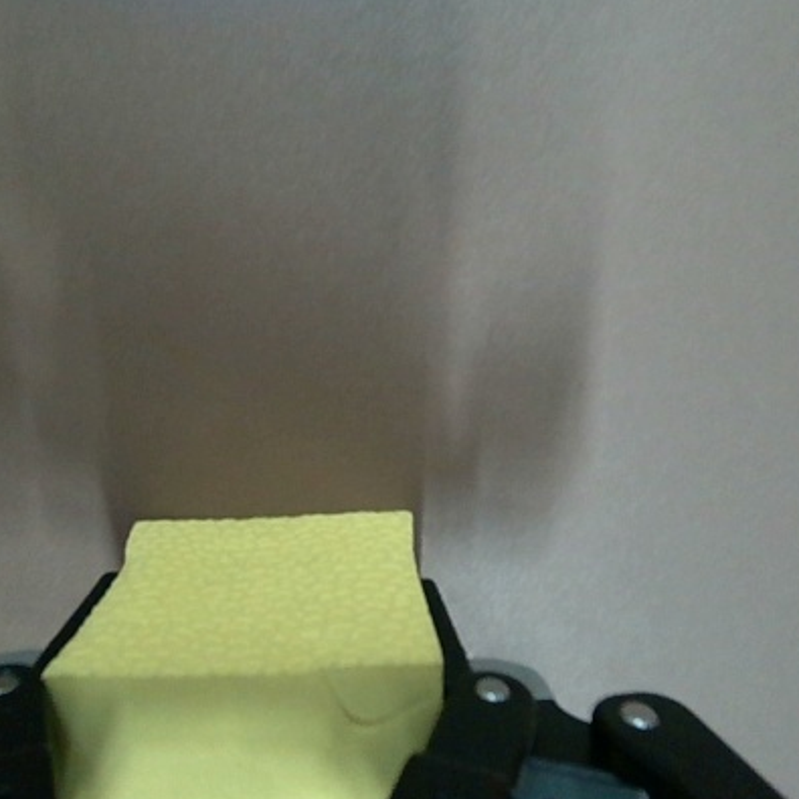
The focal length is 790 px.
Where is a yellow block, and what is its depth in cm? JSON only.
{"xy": [251, 674], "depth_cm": 10.9}
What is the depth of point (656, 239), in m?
0.153
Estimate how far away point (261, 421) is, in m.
0.165
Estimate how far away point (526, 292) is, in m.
0.156
